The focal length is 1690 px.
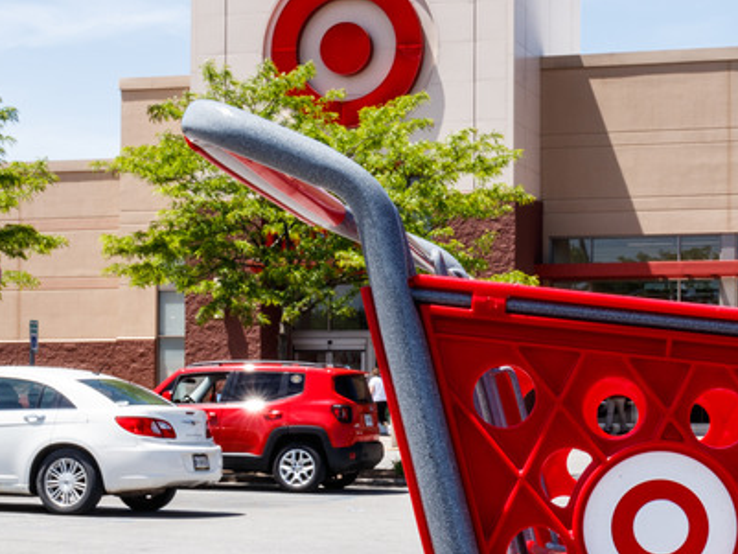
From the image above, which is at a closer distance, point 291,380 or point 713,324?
point 713,324

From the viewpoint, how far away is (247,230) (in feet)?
98.3

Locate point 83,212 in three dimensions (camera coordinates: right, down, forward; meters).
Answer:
(-7.64, -1.73, 45.50)

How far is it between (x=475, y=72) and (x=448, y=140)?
3744 millimetres

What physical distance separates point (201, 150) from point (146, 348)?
40.6 meters

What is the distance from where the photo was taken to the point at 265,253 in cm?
2964

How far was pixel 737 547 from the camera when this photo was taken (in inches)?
110

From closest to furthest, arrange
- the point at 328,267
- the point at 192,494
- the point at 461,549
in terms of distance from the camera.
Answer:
the point at 461,549 < the point at 192,494 < the point at 328,267

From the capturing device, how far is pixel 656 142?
38963mm

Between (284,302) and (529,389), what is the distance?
2651 cm

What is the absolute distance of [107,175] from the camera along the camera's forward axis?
148ft

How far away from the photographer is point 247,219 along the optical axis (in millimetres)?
29663

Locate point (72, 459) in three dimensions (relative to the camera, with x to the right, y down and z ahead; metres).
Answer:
(-2.85, 1.75, 16.31)

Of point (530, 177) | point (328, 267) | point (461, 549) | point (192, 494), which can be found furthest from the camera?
point (530, 177)

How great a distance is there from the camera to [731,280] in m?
38.5

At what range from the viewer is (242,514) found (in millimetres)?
16888

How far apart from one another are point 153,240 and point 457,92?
9758 millimetres

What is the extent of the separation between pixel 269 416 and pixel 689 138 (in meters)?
20.2

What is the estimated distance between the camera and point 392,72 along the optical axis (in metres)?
37.5

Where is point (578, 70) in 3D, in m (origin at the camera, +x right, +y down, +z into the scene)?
(4.86, -4.77, 39.14)

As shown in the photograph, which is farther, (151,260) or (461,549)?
(151,260)

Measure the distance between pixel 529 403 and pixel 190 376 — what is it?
18.7m

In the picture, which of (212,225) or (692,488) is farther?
(212,225)
